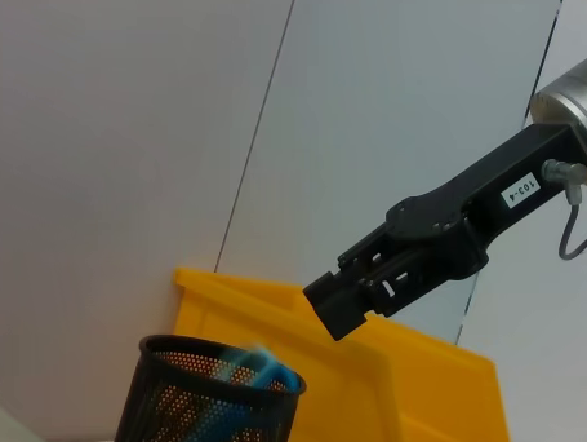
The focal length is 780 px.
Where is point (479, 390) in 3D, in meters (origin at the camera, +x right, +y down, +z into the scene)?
(0.126, 0.115, 0.528)

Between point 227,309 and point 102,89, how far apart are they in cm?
15.7

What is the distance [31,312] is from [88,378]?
0.07 metres

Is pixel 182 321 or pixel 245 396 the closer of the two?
pixel 245 396

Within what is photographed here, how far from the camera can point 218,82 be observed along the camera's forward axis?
1.737 feet

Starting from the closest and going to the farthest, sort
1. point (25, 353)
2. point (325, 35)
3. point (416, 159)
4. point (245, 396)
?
point (245, 396), point (25, 353), point (325, 35), point (416, 159)

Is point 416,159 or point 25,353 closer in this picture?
point 25,353

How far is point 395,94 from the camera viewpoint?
0.68m

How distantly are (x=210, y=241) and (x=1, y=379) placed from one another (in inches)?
6.52

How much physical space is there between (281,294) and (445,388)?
150 mm

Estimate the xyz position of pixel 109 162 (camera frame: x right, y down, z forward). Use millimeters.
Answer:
(-111, -35, 480)

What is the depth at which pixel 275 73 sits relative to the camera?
0.57 meters

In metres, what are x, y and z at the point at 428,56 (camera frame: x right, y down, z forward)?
(0.121, -0.147, 0.702)

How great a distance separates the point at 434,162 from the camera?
75.4cm

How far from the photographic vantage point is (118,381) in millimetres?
528

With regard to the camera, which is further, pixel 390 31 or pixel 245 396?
pixel 390 31

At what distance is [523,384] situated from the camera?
833 mm

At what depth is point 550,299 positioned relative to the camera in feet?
2.72

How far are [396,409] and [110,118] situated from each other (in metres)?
0.24

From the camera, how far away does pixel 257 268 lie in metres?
0.60

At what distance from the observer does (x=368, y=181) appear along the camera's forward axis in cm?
68.2

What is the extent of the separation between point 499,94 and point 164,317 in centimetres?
45.0

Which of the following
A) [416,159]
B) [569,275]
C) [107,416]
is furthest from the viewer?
[569,275]
